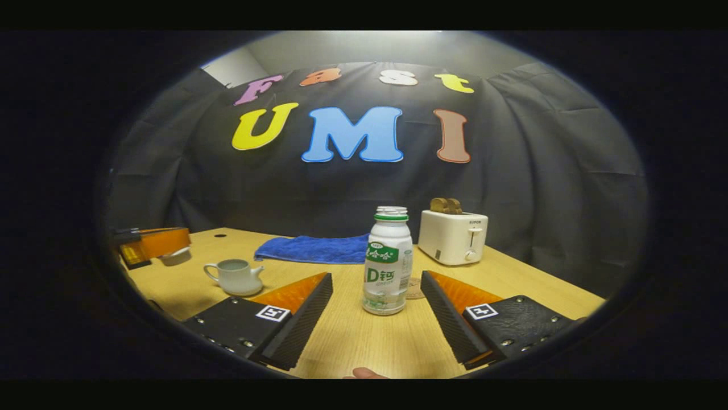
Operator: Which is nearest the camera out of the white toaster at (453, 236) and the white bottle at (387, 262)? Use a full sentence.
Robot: In this photo, of the white toaster at (453, 236) and the white bottle at (387, 262), the one closer to the camera is the white bottle.
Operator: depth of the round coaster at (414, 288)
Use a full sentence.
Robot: Measured from the camera, the round coaster at (414, 288) is 29.8cm away.
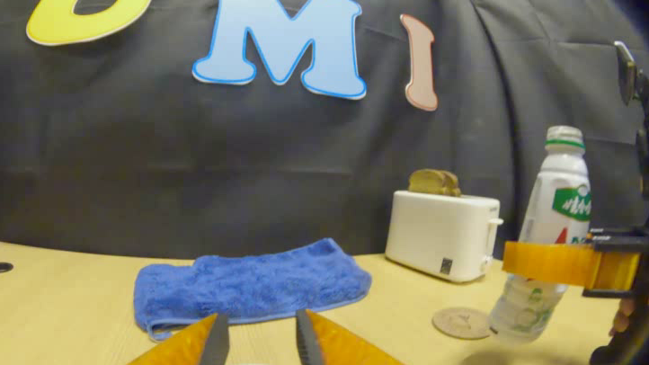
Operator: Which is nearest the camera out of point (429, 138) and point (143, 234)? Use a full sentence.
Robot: In this photo, of point (429, 138) and point (143, 234), the one closer to the camera is point (143, 234).
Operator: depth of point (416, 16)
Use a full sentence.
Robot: Measured from the camera, point (416, 16) is 70.2cm away.
